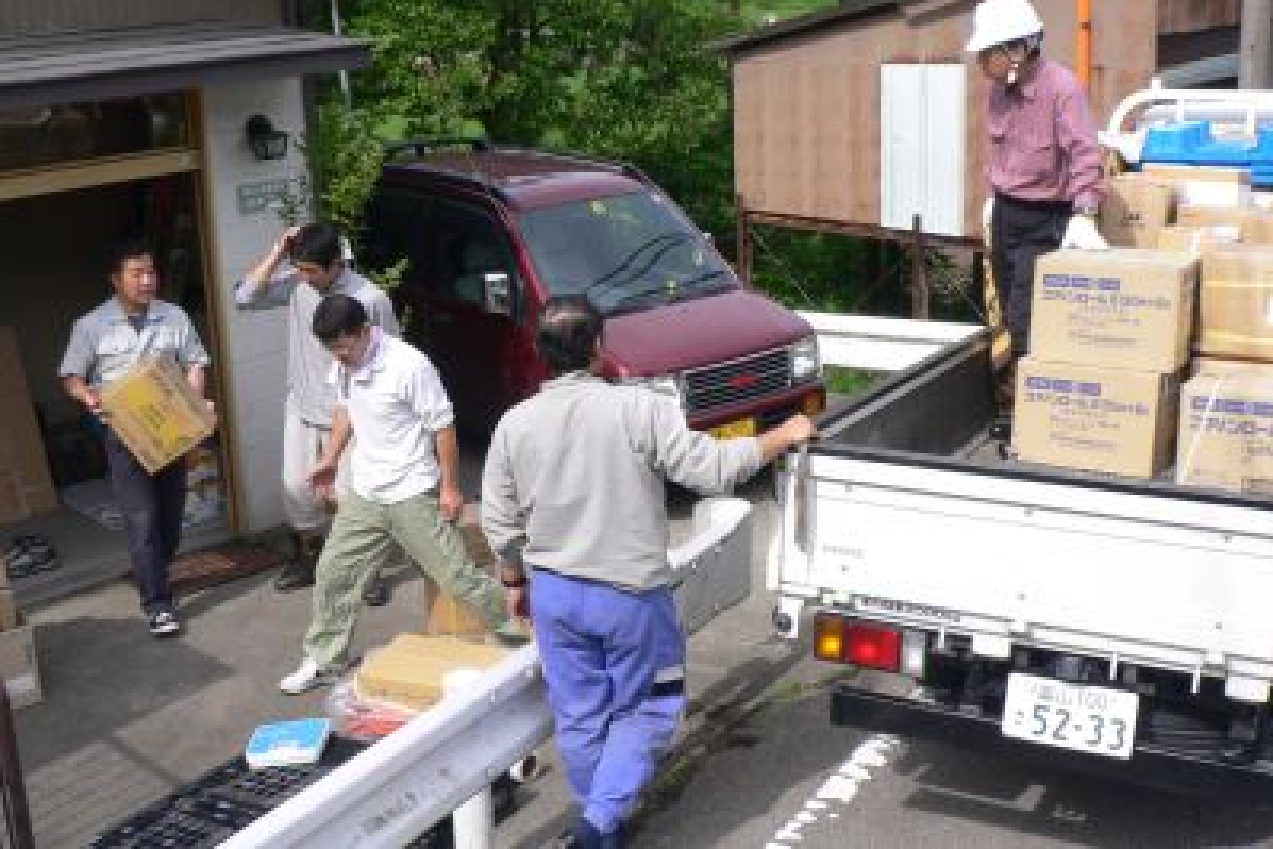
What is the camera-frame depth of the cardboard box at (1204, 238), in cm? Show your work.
Edge pixels: (1158, 238), (1239, 240)
Actual span parallel to the image plane: about 31.6 cm
Apparent span = sqrt((1239 - 1158)^2 + (240 - 238)^2) = 81 px
Focal length: about 1550 px
Distance from the camera = focal length * actual span / apparent span = 1550 * 31.6 / 81 = 604.7 cm
